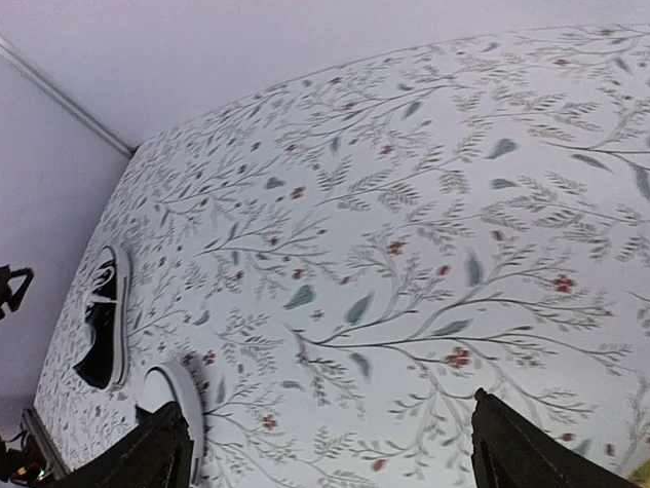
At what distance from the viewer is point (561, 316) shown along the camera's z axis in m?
0.20

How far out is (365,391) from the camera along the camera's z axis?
9.57 inches

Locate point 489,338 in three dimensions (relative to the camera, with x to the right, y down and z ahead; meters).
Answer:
(0.112, 0.065, 0.216)

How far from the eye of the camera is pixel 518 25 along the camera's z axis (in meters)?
0.33

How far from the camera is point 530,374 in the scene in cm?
19.0

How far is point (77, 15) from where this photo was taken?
0.45 m

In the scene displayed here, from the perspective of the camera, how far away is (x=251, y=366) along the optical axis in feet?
1.00

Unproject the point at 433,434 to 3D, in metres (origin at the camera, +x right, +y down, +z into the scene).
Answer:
(0.073, 0.127, 0.204)

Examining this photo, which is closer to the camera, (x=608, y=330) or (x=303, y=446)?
(x=608, y=330)

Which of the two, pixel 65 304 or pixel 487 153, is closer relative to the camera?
pixel 487 153

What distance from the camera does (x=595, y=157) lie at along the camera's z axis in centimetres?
22.5

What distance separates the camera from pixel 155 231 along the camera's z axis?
1.710 ft

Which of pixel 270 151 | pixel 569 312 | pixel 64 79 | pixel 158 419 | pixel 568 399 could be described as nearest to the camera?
pixel 158 419

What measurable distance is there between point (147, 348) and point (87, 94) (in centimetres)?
66.2

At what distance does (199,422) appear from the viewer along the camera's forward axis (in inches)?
11.30

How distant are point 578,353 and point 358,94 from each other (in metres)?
0.37

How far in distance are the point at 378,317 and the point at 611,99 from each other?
302 mm

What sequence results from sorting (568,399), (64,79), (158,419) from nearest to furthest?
(158,419), (568,399), (64,79)

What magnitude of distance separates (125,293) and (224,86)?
397 millimetres

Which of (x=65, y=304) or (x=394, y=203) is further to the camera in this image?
(x=65, y=304)

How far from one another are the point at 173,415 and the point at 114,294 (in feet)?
1.49

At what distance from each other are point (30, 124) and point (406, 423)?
0.96 metres

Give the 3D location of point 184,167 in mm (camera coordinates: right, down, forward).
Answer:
(-247, -133, 572)
